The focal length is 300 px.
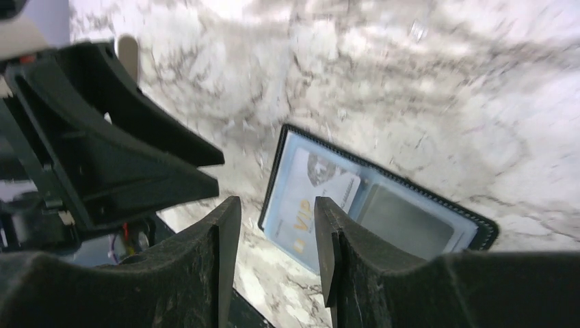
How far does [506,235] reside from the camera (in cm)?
15.9

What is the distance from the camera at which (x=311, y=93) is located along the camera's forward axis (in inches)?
8.86

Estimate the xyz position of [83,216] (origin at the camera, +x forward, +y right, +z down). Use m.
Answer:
(0.175, -0.125, 0.030)

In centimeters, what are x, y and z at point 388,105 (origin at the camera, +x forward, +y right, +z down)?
(19.0, 6.2, -3.9)

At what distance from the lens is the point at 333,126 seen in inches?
8.55

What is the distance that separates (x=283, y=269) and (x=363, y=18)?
0.21 m

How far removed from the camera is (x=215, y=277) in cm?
9.8

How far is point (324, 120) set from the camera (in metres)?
0.22

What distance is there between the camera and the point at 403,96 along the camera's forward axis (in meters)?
0.18

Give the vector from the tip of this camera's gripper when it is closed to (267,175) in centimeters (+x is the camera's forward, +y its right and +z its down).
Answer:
(11.7, -1.6, -0.9)

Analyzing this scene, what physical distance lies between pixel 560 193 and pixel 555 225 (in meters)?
0.02

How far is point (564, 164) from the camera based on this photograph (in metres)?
0.14

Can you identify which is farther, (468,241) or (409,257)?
(468,241)

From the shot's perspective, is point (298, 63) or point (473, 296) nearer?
point (473, 296)

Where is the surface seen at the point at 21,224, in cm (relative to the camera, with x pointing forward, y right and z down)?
(35.8, -33.1, 7.1)

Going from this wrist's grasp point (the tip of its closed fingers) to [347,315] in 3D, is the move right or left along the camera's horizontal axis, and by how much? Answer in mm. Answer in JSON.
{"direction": "right", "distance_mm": 21}

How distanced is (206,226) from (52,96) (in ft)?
0.37

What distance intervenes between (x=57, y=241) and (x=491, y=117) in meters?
0.49

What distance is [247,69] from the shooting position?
0.26 m

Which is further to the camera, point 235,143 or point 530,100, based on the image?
point 235,143

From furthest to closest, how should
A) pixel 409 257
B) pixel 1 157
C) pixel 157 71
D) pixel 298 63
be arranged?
pixel 157 71 → pixel 298 63 → pixel 1 157 → pixel 409 257

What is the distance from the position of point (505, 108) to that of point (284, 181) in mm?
150

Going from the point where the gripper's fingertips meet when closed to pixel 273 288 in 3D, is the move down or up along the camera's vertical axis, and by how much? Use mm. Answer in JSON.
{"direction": "down", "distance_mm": 98}

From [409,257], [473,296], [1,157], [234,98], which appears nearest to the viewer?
[473,296]

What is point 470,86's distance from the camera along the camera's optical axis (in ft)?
0.53

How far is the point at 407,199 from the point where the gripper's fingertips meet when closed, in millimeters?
84

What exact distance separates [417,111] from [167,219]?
33.9 cm
